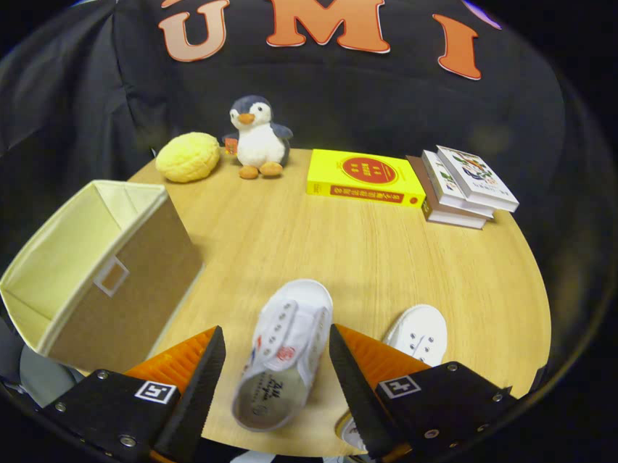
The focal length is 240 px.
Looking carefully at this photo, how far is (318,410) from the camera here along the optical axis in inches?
8.13

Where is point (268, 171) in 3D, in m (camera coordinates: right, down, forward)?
(-0.091, -0.163, 0.537)

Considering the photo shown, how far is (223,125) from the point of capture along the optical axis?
0.782 m

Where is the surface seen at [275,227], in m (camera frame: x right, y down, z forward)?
(-0.062, -0.009, 0.438)

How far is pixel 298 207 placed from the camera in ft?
1.586

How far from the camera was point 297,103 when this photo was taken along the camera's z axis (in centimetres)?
65.3

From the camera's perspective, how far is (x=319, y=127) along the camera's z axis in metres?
0.701

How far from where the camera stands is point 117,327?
17.6cm

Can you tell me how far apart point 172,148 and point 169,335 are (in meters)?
0.473

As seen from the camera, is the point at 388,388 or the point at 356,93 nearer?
the point at 388,388

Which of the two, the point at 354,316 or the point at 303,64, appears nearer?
the point at 354,316

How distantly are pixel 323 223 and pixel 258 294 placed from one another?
200 millimetres

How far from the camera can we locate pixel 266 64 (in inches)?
21.79

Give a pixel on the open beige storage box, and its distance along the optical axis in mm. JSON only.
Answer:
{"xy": [101, 275], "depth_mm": 158}

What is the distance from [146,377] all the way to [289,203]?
17.64 inches

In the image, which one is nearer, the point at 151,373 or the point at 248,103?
the point at 151,373

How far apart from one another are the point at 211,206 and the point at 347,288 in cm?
33.6

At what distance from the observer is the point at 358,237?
0.431m

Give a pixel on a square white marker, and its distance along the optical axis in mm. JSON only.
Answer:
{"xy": [155, 391], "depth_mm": 53}

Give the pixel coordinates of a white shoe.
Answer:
(283, 355)
